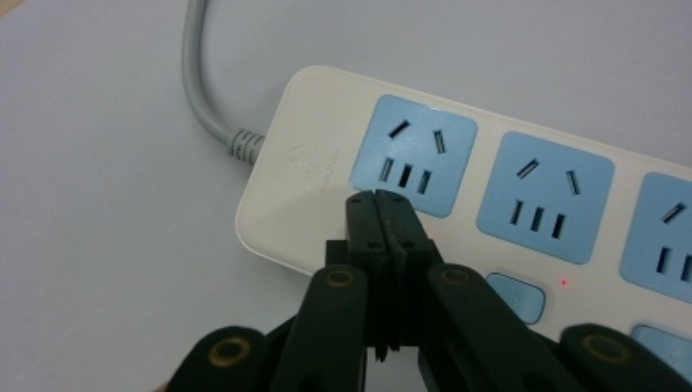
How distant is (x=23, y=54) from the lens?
0.596ft

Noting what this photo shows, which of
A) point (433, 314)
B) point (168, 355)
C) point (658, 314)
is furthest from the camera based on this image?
point (168, 355)

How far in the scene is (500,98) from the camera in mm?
147

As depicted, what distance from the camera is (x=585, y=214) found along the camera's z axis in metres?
0.11

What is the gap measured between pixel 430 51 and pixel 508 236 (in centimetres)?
9.0

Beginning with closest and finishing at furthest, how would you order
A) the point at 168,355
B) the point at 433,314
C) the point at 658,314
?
the point at 433,314
the point at 658,314
the point at 168,355

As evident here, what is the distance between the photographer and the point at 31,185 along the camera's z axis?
6.59 inches

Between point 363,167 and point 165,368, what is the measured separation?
4.57 inches

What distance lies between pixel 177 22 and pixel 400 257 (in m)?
0.17

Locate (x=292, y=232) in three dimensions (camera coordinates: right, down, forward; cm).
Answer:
(-1.8, 1.2, 11.7)

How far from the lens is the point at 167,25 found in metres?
0.17

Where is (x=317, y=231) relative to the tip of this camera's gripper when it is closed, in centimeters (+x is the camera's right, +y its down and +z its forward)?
(-1.9, 0.4, 0.3)

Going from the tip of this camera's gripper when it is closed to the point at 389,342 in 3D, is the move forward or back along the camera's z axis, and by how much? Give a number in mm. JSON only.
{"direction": "back", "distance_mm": 34}

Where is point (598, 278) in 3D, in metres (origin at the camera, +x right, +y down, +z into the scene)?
(0.074, 0.024, 0.103)

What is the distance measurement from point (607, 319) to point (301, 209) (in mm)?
97

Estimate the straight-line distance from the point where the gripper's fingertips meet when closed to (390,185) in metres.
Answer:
0.01

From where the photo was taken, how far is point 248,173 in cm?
15.5

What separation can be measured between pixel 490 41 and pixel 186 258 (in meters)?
0.16

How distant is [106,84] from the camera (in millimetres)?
173

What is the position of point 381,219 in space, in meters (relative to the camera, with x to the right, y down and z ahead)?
(0.009, 0.006, 0.088)

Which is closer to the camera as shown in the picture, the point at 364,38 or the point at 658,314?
the point at 658,314

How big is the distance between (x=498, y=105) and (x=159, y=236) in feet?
0.51

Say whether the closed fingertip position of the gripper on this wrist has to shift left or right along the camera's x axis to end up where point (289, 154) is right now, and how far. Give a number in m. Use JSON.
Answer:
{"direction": "left", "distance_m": 0.029}

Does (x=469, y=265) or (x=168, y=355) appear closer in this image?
(x=469, y=265)

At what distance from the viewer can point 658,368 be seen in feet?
0.17

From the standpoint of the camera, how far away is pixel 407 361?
131 mm

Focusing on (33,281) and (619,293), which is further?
(33,281)
